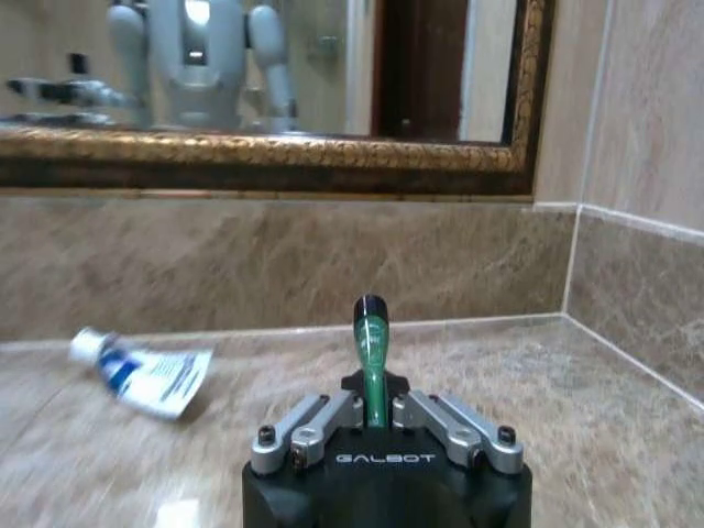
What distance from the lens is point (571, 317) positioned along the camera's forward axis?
0.513 meters

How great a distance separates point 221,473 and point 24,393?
0.217m

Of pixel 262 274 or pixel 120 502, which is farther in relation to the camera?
pixel 262 274

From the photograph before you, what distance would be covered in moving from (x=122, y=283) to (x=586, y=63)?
2.035 feet

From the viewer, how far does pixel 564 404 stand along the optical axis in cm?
35.0

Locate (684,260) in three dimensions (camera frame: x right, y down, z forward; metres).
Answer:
(0.344, -0.009, 0.369)

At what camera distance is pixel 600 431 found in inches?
12.52

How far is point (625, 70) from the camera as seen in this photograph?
44.7 cm

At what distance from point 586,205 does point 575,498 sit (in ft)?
1.160

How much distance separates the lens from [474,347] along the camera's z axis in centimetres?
43.6

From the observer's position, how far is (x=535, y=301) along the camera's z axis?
513 millimetres

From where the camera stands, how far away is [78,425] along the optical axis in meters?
0.298

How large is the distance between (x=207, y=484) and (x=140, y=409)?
0.108 m

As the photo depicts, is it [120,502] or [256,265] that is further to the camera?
[256,265]

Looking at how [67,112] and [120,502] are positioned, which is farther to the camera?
[67,112]

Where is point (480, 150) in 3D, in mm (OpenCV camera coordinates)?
(155, -113, 442)

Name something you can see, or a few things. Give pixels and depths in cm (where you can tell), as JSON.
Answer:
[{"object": "green stick", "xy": [371, 364]}, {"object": "white-and-blue tube", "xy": [144, 373], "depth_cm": 33.8}]

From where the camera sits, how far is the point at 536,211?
1.593 ft
